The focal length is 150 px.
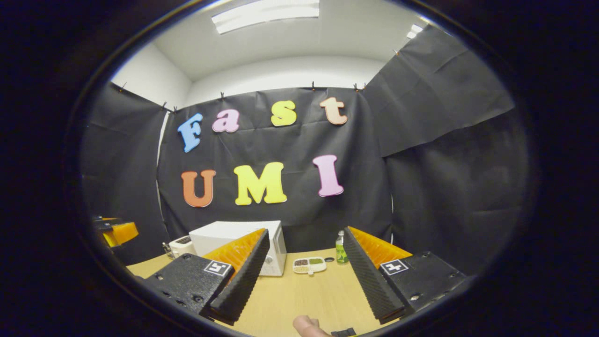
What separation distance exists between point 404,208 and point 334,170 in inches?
22.24

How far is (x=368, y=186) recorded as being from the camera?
95.5 cm

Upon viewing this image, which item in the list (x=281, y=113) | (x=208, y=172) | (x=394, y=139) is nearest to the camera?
(x=394, y=139)

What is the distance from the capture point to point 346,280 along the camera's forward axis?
42.3 cm

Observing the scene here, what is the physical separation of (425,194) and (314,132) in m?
0.851

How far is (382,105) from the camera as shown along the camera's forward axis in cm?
87.4

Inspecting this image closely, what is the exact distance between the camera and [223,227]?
63.5 cm

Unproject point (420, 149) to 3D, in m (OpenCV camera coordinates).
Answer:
(0.666, -0.136, 0.618)

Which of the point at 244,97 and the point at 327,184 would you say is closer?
the point at 327,184

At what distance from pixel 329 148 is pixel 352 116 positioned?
37.0cm

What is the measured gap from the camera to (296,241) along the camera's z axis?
0.881m

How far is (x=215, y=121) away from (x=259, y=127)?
384mm

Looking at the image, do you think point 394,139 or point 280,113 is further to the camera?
point 280,113

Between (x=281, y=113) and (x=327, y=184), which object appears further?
(x=281, y=113)

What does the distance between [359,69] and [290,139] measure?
5.552 feet

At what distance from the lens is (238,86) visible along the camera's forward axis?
1.527m

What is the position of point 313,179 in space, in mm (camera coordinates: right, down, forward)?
(91, 62, 951)

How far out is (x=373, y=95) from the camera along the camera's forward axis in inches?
37.39

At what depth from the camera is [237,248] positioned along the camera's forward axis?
10.4 cm

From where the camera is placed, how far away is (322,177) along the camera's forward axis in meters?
0.949

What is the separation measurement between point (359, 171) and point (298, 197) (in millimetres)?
464

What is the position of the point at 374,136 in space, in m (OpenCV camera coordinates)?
(0.563, -0.299, 1.006)

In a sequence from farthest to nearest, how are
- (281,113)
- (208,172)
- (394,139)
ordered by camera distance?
(281,113) → (208,172) → (394,139)
